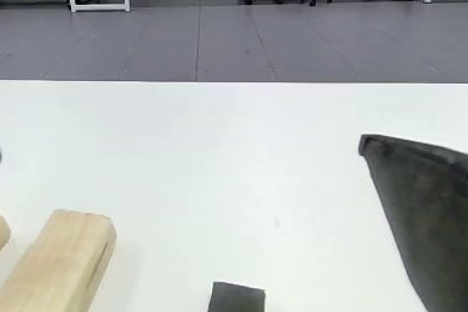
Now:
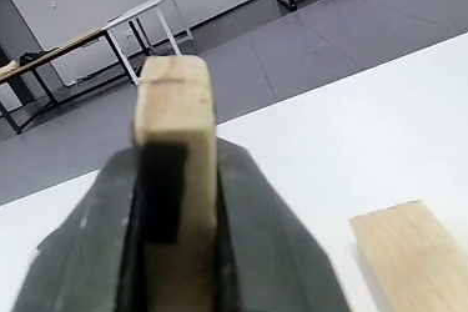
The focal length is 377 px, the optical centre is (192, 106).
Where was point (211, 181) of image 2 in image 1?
moved
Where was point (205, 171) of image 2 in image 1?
moved
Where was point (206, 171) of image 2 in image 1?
moved
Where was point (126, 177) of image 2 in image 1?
on the gripper
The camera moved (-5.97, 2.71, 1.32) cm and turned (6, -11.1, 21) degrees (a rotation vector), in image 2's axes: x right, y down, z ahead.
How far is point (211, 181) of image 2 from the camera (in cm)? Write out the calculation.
Match in image 1: it moved, so can't triangulate
Depth by eye ≈ 6.3 cm
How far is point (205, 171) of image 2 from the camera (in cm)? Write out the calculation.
Match in image 1: it moved, so can't triangulate
Depth by eye ≈ 6.2 cm
